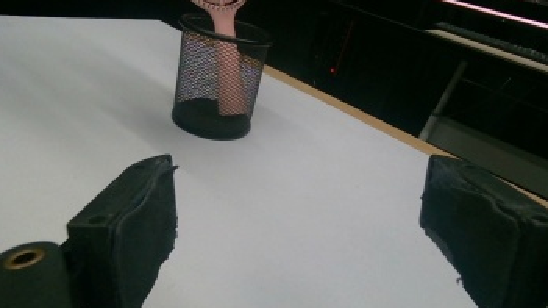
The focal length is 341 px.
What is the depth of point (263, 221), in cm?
24.7
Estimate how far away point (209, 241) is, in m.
0.218
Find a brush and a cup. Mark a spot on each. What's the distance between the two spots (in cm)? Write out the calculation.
Brush: pixel (219, 11), depth ≈ 33.6 cm
Cup: pixel (217, 81), depth ≈ 30.3 cm
Offset in the image plane ≈ 7.7 cm
Depth offset = 33.6 - 30.3 = 3.3 cm
Total distance = sqrt(offset in the image plane^2 + depth offset^2) = sqrt(7.7^2 + 3.3^2) = 8.4 cm
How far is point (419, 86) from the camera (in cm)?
162.8
